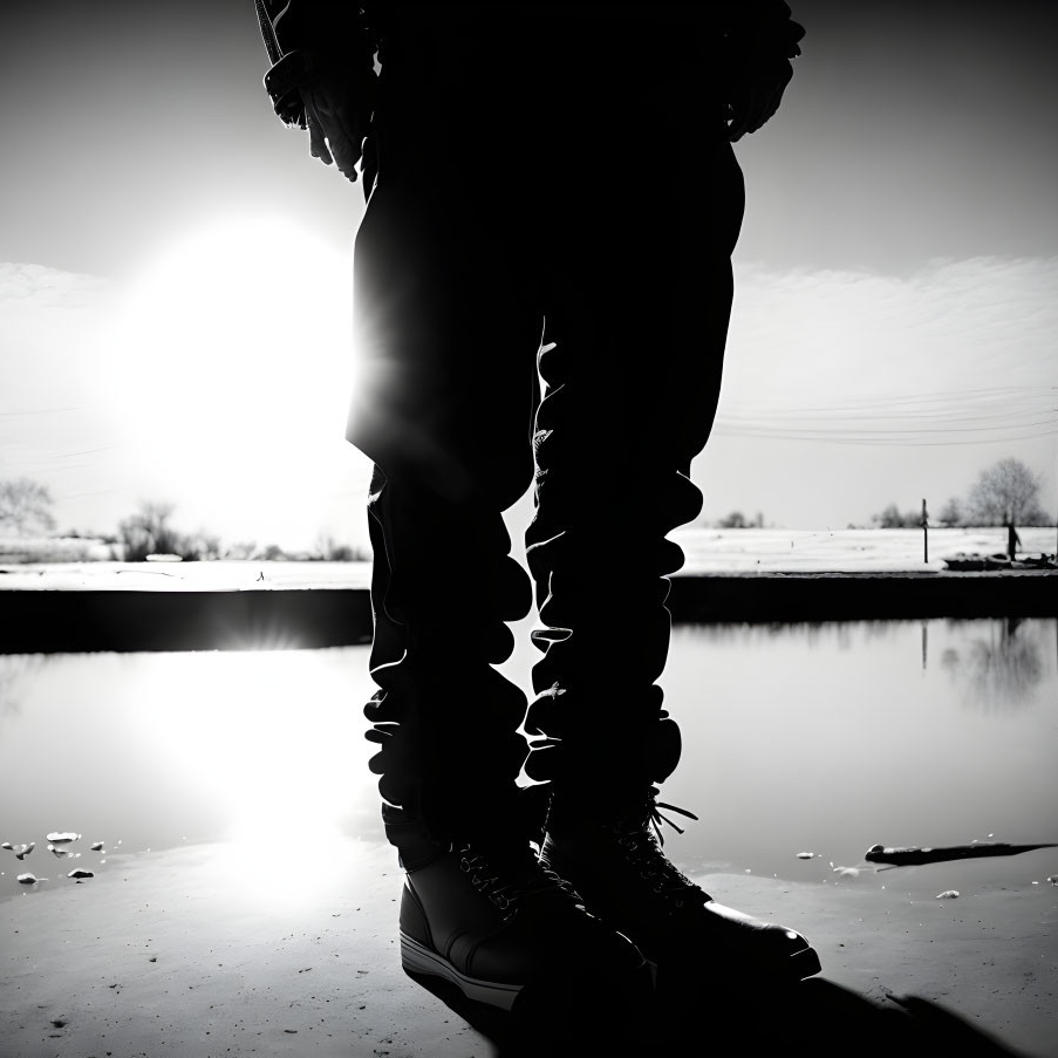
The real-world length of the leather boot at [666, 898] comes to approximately 1.0 feet.
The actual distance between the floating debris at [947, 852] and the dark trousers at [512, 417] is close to 3.5 feet.
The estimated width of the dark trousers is 1.3 feet.
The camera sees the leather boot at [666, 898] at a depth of 4.4 feet.
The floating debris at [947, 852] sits 6.3 feet from the camera.
